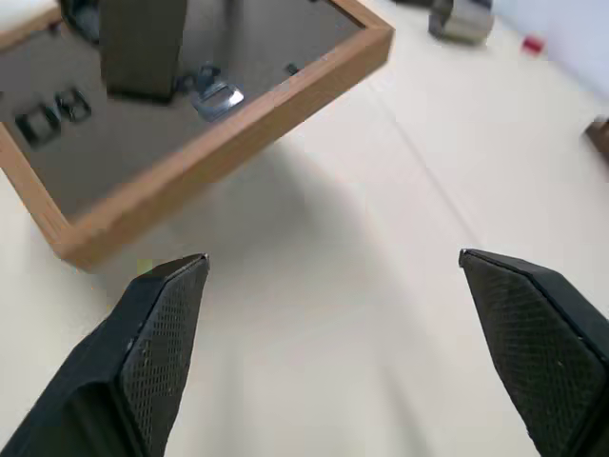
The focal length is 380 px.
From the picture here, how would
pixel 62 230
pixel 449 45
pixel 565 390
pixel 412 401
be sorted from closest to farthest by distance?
pixel 565 390 → pixel 62 230 → pixel 412 401 → pixel 449 45

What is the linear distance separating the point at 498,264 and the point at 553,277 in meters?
0.014

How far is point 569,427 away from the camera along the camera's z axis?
62mm

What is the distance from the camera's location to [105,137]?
0.160 meters

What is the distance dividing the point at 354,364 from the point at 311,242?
0.265ft

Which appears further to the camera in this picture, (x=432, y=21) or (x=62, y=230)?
(x=432, y=21)

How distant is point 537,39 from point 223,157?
0.646 meters

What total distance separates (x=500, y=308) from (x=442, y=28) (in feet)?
1.748

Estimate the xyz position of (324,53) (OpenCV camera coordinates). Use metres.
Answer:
(0.012, -0.080, 0.172)

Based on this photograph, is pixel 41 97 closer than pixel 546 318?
No

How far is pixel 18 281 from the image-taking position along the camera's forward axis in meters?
0.193

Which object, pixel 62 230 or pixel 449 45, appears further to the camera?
pixel 449 45

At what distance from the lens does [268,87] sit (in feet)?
0.540

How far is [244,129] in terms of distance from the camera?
15.4 centimetres

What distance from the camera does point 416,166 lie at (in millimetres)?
322

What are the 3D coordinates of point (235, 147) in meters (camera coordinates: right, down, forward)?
(-0.027, -0.034, 0.156)

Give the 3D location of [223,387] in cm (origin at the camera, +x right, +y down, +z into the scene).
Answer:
(-3.6, 7.6, 17.8)

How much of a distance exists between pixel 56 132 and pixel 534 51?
0.649 metres

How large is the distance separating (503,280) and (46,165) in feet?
0.564

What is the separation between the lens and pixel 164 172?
14.7 centimetres

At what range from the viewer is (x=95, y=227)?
0.138 meters

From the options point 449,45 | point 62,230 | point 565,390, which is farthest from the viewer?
point 449,45

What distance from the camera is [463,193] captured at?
31.5 cm
